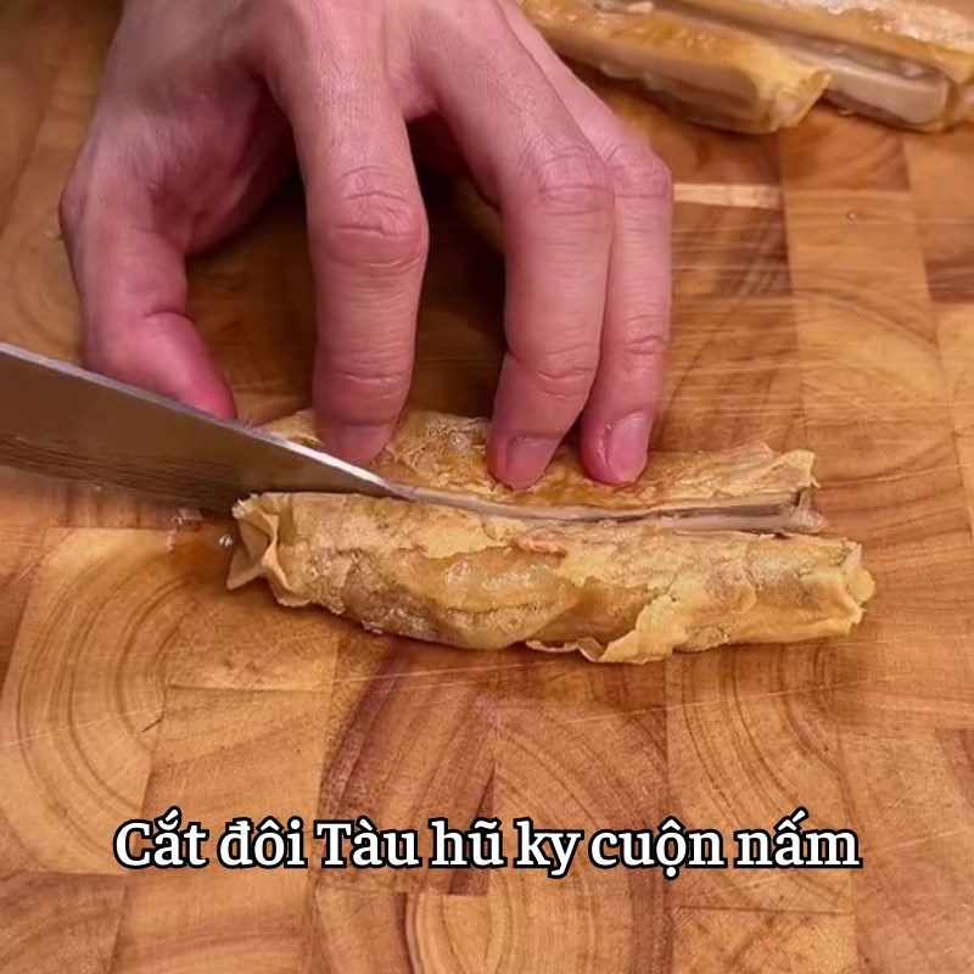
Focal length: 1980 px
Looking at the golden brown roll at column 555, row 559 and pixel column 928, row 10, what sits nearer the lens is the golden brown roll at column 555, row 559.
The picture puts pixel column 591, row 779 at a depth of 38.7cm.
A string stretched from pixel column 490, row 645 to the golden brown roll at column 555, row 559 would measure 2.2cm.
Pixel column 490, row 645 is at a depth of 40.0cm.
From the lens, pixel column 543, row 753 is about 39.0cm away.
